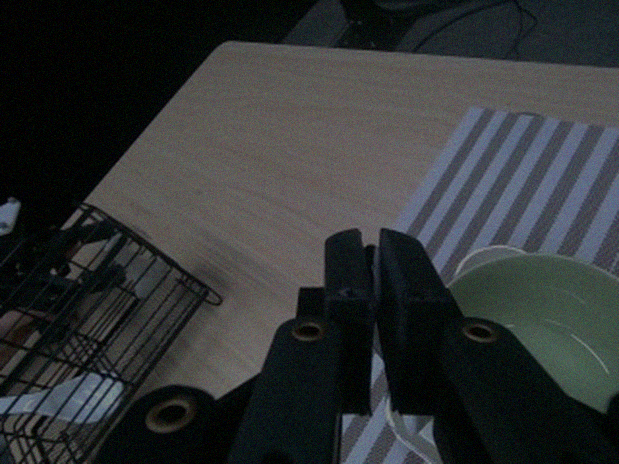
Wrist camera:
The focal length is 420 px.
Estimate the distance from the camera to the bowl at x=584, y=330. approximately 23.8 cm
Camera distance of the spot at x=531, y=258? approximately 23.2 cm
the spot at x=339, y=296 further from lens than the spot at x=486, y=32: no
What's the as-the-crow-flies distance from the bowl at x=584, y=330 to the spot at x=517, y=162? approximately 15.7 cm
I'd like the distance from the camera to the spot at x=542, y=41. approximately 126.8 cm
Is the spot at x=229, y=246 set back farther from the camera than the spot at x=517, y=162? yes
